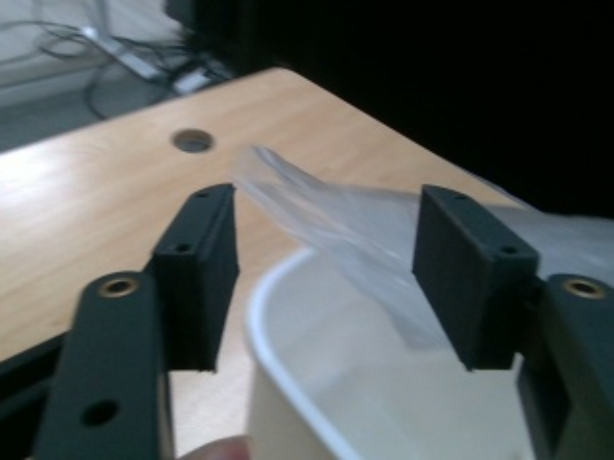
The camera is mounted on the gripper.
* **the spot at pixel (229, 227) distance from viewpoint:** 98 millimeters
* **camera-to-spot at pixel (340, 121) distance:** 583 millimeters
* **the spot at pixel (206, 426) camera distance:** 271 millimeters
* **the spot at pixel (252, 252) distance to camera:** 383 millimeters
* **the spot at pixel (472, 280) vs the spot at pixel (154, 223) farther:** the spot at pixel (154, 223)
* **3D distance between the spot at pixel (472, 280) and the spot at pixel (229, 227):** 54 millimeters
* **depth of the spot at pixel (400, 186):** 500 millimeters
